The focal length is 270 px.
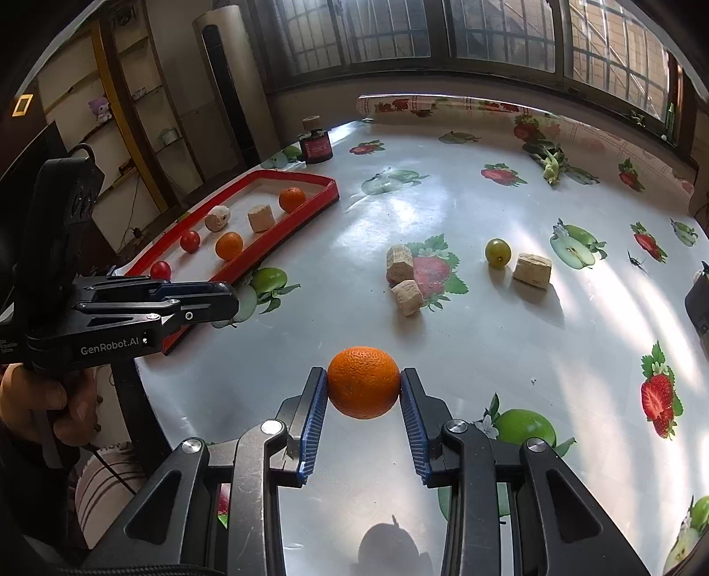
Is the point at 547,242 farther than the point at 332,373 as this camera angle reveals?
Yes

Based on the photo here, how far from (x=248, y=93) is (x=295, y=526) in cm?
220.7

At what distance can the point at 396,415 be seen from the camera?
169 millimetres

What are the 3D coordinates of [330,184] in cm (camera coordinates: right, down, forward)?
(-4.0, -15.5, 32.6)

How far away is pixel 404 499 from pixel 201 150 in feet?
7.603

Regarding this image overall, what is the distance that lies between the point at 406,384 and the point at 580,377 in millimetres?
159

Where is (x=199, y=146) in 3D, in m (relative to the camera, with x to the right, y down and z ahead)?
(-1.238, -1.208, 1.553)

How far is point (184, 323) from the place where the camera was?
0.458 ft

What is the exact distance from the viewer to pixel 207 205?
1.256 feet

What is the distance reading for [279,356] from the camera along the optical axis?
212 mm

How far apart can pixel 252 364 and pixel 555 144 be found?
0.605 meters

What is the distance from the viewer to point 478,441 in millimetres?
65

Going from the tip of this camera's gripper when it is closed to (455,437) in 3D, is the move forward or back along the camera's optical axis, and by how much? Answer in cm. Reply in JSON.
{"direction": "back", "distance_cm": 6.1}

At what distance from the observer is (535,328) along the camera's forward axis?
0.189m

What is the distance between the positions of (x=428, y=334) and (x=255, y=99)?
2134 mm

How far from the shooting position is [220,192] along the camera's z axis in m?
0.393

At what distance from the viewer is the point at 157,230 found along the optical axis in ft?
4.824

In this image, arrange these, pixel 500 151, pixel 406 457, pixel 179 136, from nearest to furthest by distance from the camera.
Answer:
pixel 406 457
pixel 500 151
pixel 179 136

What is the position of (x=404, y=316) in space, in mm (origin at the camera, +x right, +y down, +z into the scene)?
(35, 9, 218)

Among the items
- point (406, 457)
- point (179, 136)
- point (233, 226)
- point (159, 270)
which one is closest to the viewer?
point (406, 457)

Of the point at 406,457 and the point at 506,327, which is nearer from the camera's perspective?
the point at 406,457

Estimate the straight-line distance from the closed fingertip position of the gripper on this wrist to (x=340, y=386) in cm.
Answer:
2.0

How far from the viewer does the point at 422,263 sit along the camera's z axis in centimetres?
25.2

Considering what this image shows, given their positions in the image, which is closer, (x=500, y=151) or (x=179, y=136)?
(x=500, y=151)

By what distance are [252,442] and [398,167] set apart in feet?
1.417

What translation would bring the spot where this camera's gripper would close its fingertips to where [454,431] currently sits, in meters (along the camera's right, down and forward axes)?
(0.026, 0.001, -0.059)

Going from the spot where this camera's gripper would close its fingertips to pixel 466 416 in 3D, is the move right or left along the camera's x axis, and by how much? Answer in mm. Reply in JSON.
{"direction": "right", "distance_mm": 68}
